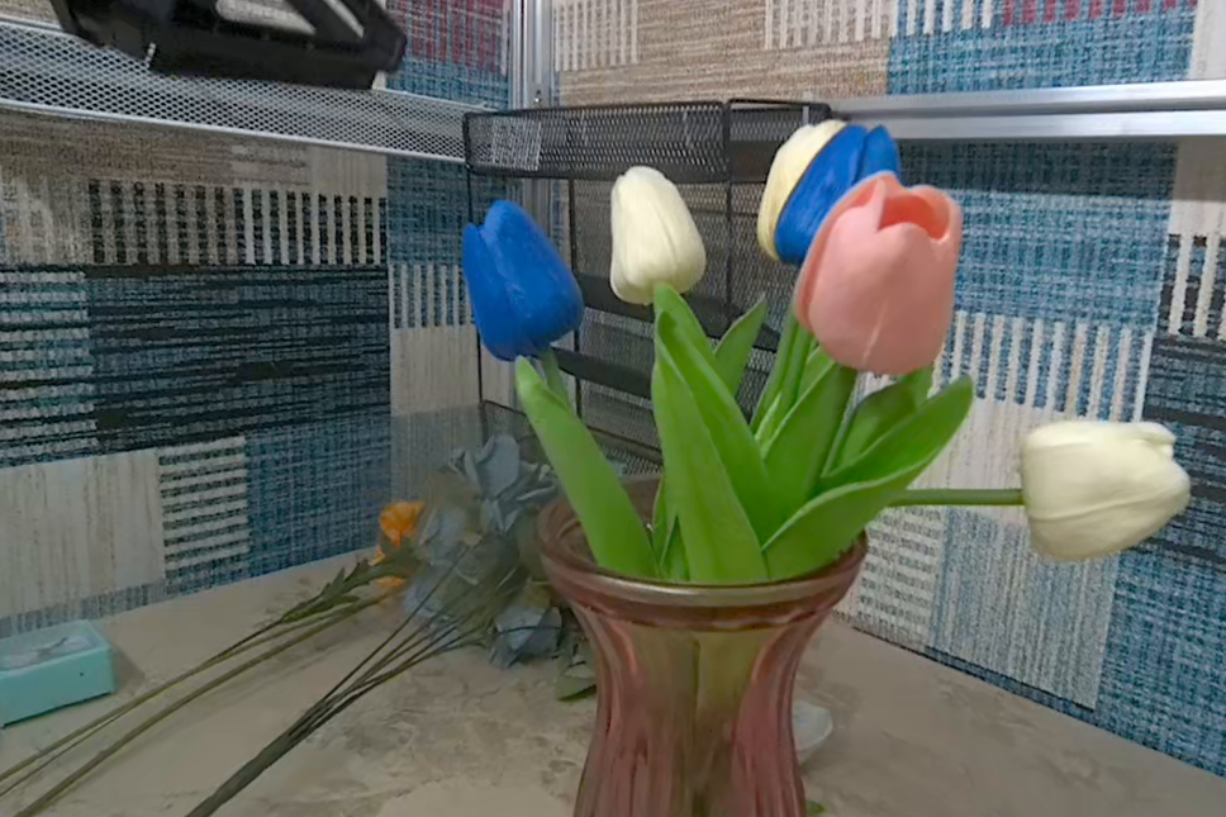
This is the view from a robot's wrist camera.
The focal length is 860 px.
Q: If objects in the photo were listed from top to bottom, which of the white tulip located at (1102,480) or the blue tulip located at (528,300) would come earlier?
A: the blue tulip
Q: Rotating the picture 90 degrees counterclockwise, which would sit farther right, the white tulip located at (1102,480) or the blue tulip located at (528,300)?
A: the white tulip
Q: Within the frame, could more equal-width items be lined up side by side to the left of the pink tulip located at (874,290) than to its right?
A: yes
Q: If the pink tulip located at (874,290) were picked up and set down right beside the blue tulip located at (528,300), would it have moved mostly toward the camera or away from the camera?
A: away from the camera
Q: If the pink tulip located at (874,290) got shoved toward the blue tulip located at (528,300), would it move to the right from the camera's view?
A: no
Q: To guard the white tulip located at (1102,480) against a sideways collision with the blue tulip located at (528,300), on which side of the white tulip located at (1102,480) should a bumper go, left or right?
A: left
